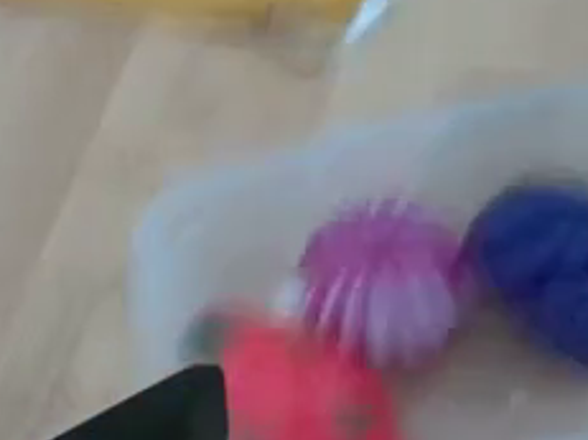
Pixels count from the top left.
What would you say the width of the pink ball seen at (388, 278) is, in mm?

54 mm

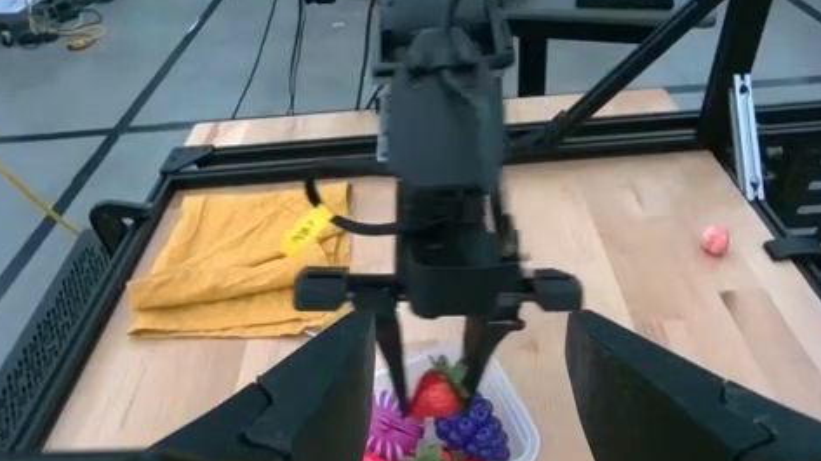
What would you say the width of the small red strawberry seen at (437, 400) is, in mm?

30 mm

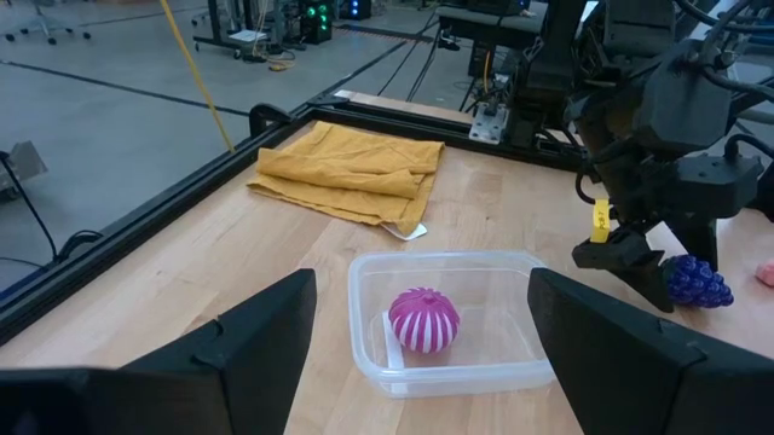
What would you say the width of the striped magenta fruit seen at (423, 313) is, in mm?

50 mm

